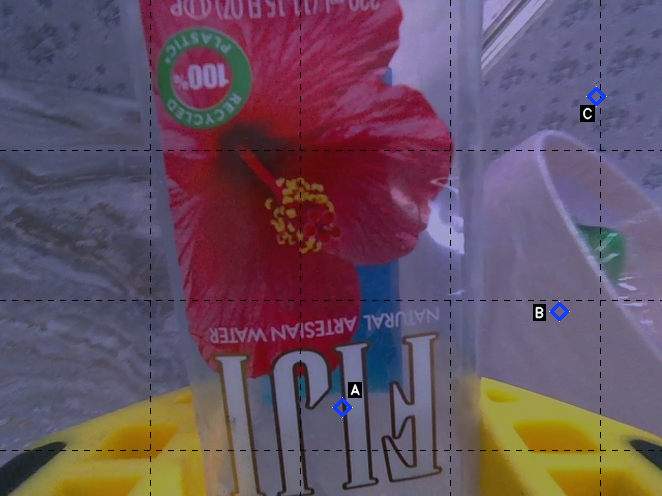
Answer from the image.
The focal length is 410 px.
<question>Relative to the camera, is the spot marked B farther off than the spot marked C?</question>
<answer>no</answer>
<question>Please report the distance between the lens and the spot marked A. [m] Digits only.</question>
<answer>0.059</answer>
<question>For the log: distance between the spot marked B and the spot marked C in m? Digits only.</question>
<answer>0.619</answer>
